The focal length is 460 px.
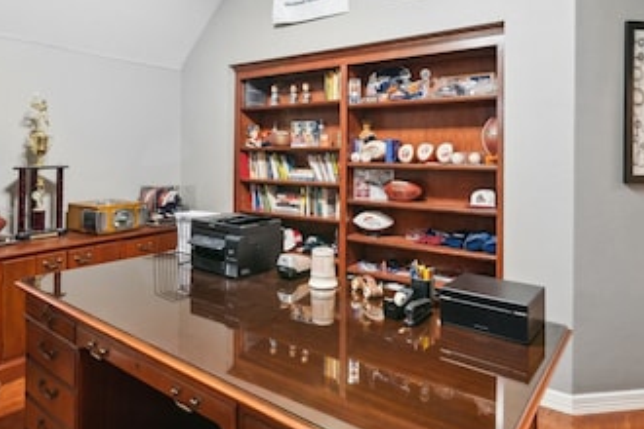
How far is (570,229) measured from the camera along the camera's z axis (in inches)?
96.2

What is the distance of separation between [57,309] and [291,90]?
97.6 inches

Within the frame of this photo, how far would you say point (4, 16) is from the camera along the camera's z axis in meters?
2.81

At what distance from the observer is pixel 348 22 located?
3.04 meters

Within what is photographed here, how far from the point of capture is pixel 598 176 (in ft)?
7.96

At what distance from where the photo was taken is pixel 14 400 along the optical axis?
256cm

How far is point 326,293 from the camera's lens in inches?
70.5

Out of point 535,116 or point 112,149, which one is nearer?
point 535,116

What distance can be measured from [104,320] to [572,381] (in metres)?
2.28

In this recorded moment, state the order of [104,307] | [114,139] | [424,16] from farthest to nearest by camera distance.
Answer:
[114,139] > [424,16] > [104,307]

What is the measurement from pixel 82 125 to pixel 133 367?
274 centimetres

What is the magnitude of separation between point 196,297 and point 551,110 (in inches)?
77.7

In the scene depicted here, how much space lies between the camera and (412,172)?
3183mm

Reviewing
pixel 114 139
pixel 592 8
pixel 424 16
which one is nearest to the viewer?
pixel 592 8

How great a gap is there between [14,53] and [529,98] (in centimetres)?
333

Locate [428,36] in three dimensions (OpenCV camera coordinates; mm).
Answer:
(643, -1109, 2734)

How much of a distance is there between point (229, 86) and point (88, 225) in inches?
61.2

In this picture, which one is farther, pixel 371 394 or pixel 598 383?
pixel 598 383

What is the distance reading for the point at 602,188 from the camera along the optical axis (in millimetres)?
2437

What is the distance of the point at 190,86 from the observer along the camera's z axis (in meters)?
4.10

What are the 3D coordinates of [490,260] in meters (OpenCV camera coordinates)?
(0.98, 0.24, 2.84)

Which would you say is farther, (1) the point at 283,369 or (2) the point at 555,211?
(2) the point at 555,211

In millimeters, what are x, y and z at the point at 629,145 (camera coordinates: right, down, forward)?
(1563, -378, 2419)
